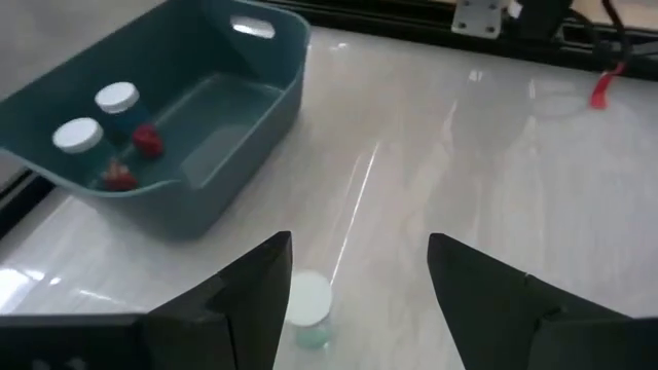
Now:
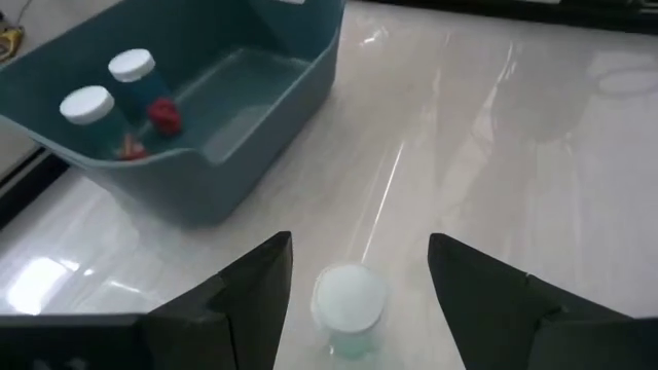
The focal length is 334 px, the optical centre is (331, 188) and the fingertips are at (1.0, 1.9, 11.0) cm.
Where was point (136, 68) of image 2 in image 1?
[122, 100]
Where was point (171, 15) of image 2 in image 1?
[152, 49]
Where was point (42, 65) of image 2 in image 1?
[34, 100]
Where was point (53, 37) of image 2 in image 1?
[43, 74]
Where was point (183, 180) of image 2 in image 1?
[169, 204]
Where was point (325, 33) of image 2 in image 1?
[292, 65]
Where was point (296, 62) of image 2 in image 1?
[267, 88]
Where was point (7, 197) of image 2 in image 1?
out of view
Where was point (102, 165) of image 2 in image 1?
[96, 194]
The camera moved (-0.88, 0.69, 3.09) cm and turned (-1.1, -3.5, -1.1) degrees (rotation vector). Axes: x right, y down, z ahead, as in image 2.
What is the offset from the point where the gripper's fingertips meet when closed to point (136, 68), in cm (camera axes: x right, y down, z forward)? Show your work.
Match in image 1: (122, 100)
Lens distortion: small
With the camera's turn undone = (122, 100) rotated by (1.1, 3.5, 1.1) degrees = (150, 93)
Disparity in y = 93 - 68 = 25 px
Pixels from centre = 93 - 188 = -95 px
Depth = (focal length × move down - pixels from centre × move ahead) / disparity = (334 × 0.69 - (-95) × 3.09) / 25 = (230.46 - (-293.55)) / 25 = 524.01 / 25 = 21.0 cm
Right of the camera ≈ -12.4 cm
Down from the camera ≈ -7.6 cm
From the fingertips = (right, down, depth) - fingertips = (-12.4, -7.6, 21.0) - (1.0, 1.9, 11.0) = (-13.4, -9.5, 10.0) cm
Between the fingers? no
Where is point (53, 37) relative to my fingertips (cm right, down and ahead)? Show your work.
Match in image 1: (43, 74)
Lens distortion: small
With the camera's turn undone = (43, 74) rotated by (1.1, 3.5, 1.1) degrees = (77, 67)
Disparity in y = 67 - 37 = 30 px
Pixels from centre = 67 - 188 = -121 px
Depth = (focal length × move down - pixels from centre × move ahead) / disparity = (334 × 0.69 - (-121) × 3.09) / 30 = (230.46 - (-373.89)) / 30 = 604.35 / 30 = 20.1 cm
Right of the camera ≈ -16.9 cm
Down from the camera ≈ -9.2 cm
From the fingertips = (right, down, depth) - fingertips = (-16.9, -9.2, 20.1) - (1.0, 1.9, 11.0) = (-17.9, -11.1, 9.1) cm
Between the fingers? no
